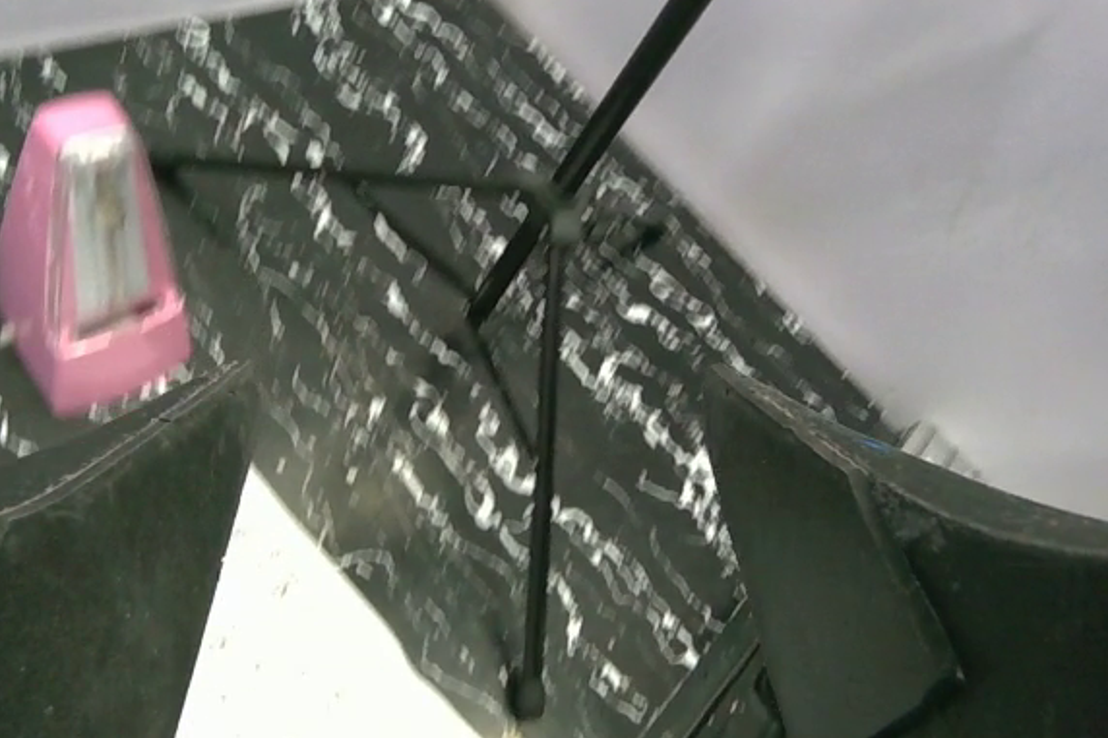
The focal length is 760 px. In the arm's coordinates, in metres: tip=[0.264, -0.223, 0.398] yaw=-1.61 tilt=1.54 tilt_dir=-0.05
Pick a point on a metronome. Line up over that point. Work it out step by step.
Metronome: at (88, 295)
Going straight down, the gripper lands at: (226, 705)
Offset right in the image ≈ -0.128 m
Offset up in the image ≈ 0.185 m
Image right, in the arm's axes = (cos(yaw), sin(yaw)) = (cos(-1.61), sin(-1.61)) = (-0.039, -0.999)
Image up, in the arm's axes = (-sin(yaw), cos(yaw)) = (0.999, -0.039)
Move = offset right × image right + offset up × image up = -0.128 × (-0.039, -0.999) + 0.185 × (0.999, -0.039) = (0.190, 0.121) m
Goal = tip + move = (0.264, -0.223) + (0.190, 0.121) = (0.454, -0.102) m
Distance to move = √(0.190² + 0.121²) = 0.225 m
Lined up to begin with (within 0.02 m)? 0.225 ≥ 0.02, so no
